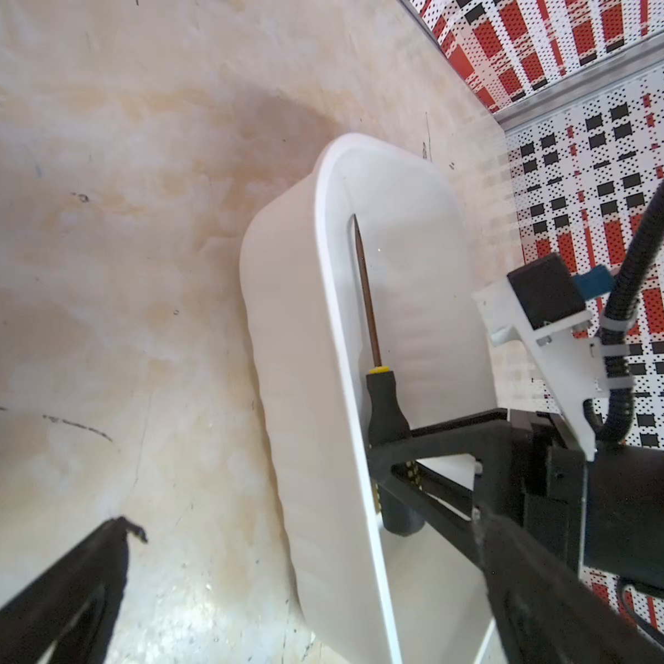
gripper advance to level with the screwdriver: 0.12 metres
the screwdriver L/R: Right
